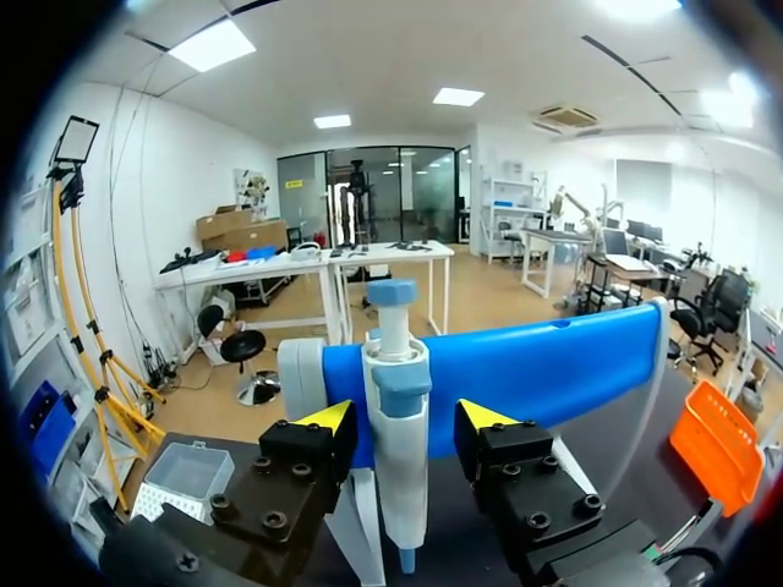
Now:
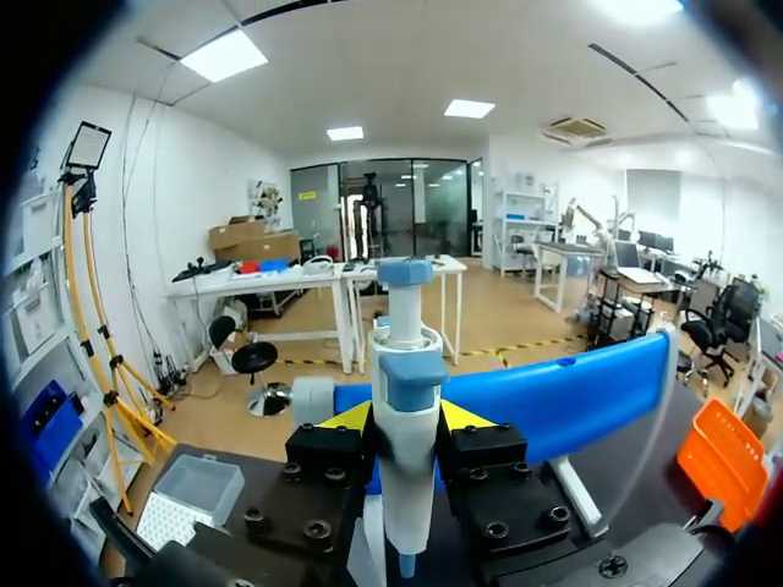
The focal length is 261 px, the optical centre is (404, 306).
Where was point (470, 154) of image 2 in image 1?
[458, 142]
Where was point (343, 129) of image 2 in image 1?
[330, 117]
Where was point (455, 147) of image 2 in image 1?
[443, 135]
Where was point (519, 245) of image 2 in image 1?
[507, 232]
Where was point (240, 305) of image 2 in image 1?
[228, 294]
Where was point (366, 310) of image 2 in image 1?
[354, 296]
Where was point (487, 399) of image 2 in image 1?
[479, 354]
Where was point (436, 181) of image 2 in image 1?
[423, 169]
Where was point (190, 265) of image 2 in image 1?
[177, 256]
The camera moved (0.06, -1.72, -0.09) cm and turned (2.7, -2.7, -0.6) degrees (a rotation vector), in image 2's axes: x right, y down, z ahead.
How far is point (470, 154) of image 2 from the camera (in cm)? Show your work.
Match in image 1: (458, 142)
Lens distortion: too large to triangulate
Depth ≈ 491.4 cm
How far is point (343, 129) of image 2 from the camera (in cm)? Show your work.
Match in image 1: (330, 117)
Lens distortion: too large to triangulate
Depth ≈ 349.0 cm
